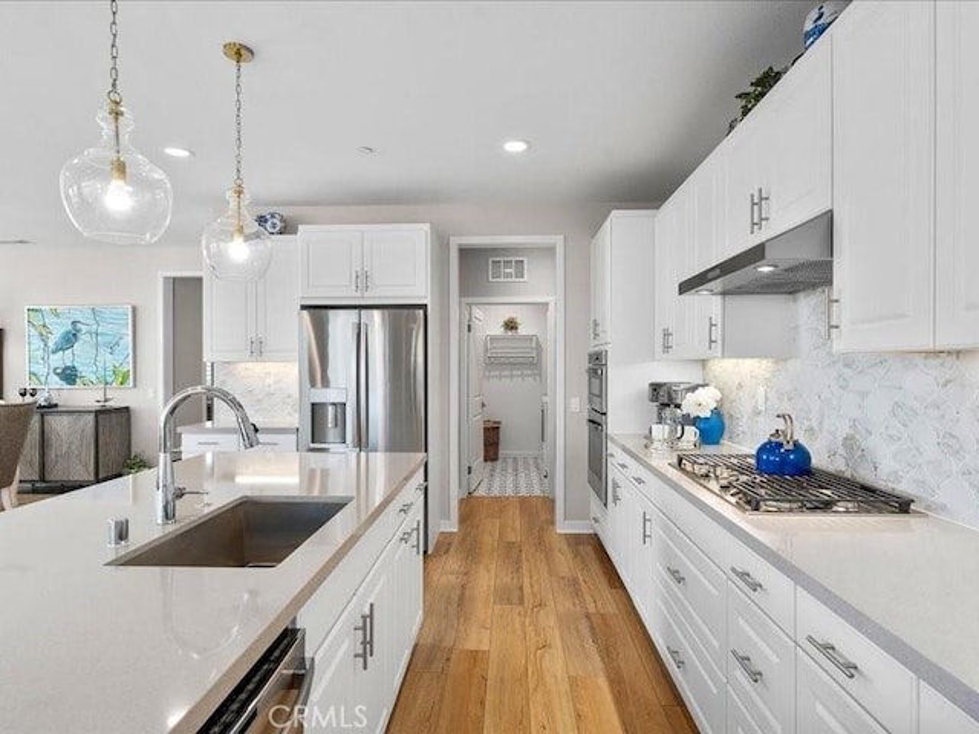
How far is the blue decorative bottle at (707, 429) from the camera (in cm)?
302.0
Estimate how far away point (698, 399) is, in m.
2.85
